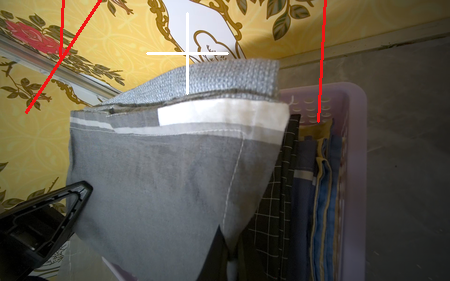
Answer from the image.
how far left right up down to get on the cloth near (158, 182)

Shift it 5.9cm to the left and 0.1cm up.

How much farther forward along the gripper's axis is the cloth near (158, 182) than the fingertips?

Close to 3.9cm.

